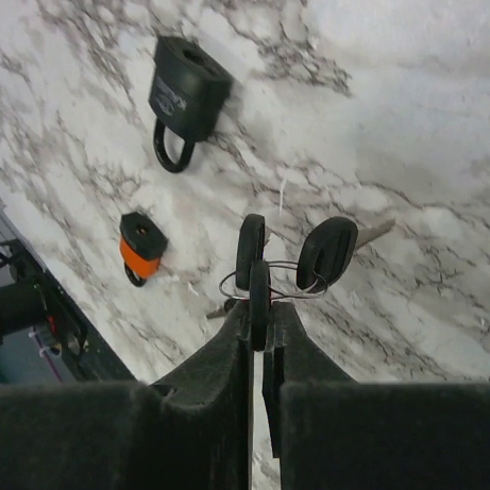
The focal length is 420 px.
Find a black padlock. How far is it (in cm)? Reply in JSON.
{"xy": [189, 88], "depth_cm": 25.8}
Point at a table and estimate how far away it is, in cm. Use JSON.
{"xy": [453, 210], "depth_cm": 20.4}
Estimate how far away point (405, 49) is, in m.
0.199
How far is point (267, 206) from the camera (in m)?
0.279
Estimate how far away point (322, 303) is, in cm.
27.1
